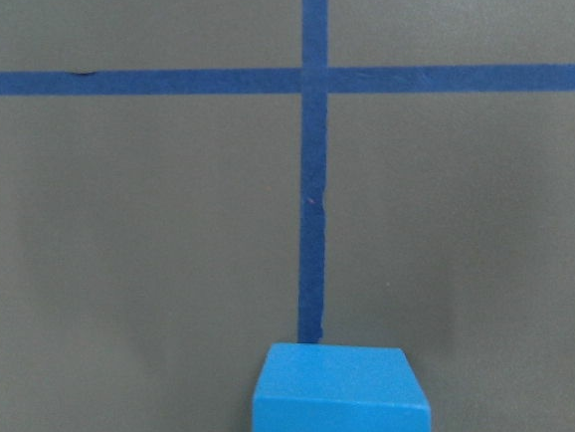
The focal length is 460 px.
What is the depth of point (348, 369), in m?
0.153
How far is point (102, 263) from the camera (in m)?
0.190
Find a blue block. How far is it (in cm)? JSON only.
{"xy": [314, 388], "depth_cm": 13.8}
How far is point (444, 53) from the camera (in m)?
0.174
